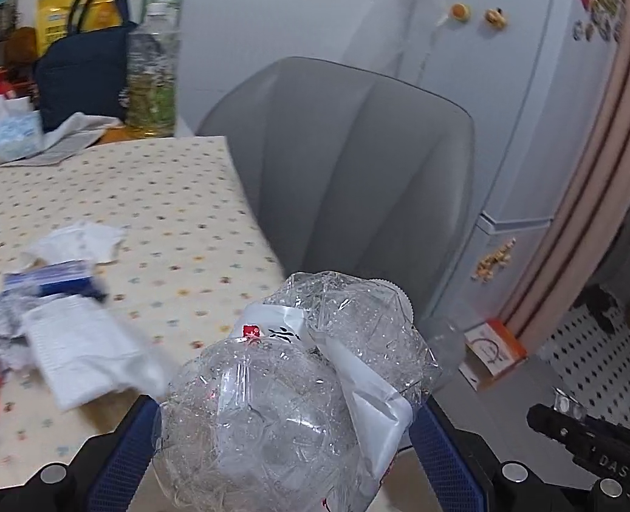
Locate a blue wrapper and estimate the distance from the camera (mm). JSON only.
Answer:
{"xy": [51, 278], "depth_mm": 201}

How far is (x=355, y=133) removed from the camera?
581 millimetres

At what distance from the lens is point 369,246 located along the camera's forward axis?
1.849 ft

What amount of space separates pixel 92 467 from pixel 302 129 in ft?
1.983

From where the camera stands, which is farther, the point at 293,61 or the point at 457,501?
the point at 293,61

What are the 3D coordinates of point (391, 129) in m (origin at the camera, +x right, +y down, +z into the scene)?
(0.118, -0.195, 0.542)

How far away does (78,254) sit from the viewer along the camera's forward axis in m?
0.275

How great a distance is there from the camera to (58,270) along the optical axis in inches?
8.13

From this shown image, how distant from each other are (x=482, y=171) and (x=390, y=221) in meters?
0.569

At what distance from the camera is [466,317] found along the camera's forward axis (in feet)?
4.008

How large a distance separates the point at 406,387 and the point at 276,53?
3.524 ft

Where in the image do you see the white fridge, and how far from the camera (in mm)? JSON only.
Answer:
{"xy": [526, 62], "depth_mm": 737}

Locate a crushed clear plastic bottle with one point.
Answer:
(283, 415)

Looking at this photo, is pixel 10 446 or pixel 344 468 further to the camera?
pixel 10 446

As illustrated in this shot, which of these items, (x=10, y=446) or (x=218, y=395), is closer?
(x=218, y=395)

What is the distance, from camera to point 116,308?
0.830 ft

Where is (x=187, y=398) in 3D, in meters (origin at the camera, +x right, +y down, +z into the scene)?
(-0.038, 0.042, 0.102)

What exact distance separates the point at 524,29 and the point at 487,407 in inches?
46.69

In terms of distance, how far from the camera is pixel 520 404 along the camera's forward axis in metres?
1.181

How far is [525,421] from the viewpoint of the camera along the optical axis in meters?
1.113

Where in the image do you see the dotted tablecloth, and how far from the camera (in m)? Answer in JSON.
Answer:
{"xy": [173, 202], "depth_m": 0.393}
